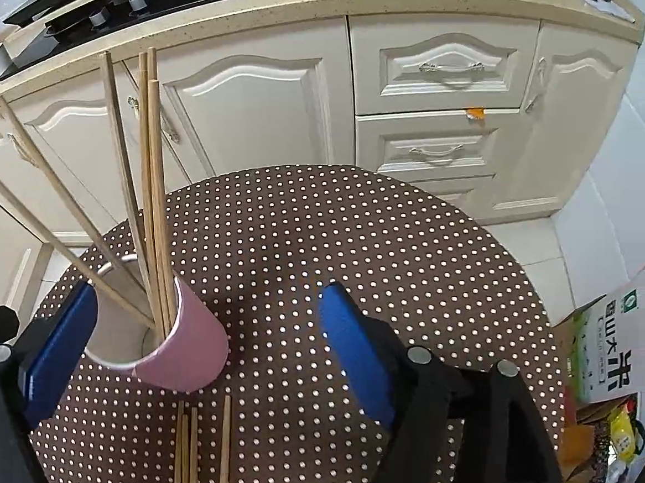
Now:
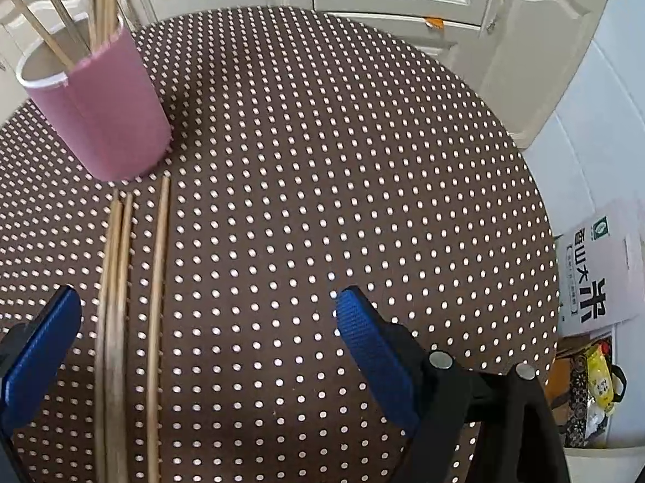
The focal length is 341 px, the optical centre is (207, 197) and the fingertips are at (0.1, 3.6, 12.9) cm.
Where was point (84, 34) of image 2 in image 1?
[135, 274]
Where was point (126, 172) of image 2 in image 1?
[190, 389]
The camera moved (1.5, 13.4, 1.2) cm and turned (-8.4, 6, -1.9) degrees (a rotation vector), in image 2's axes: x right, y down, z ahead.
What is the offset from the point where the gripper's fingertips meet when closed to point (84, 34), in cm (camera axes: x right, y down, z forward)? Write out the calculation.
Match in image 1: (135, 274)
Lens distortion: too large to triangulate
Depth by eye ≈ 21.2 cm
Right of the camera ≈ -8.8 cm
Down from the camera ≈ -11.6 cm
From the fingertips = (right, down, depth) − fingertips = (-8.8, -11.6, 21.2) − (0.1, 3.6, 12.9) = (-8.9, -15.2, 8.3) cm
If I closed now, would that point be between the fingertips? no
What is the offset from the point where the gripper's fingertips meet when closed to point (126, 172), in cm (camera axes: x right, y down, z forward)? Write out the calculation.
Match in image 1: (190, 389)
Lens distortion: too large to triangulate
Depth by eye ≈ 24.7 cm
Right of the camera = (x − centre x) × depth / focal length = (126 − 207) × 24.7 / 341 = -5.9 cm
Down from the camera = (y − centre y) × depth / focal length = (172 − 197) × 24.7 / 341 = -1.8 cm
From the fingertips = (right, down, depth) − fingertips = (-5.9, -1.8, 24.7) − (0.1, 3.6, 12.9) = (-6.0, -5.4, 11.8) cm
If I closed now, would that point be between the fingertips? no
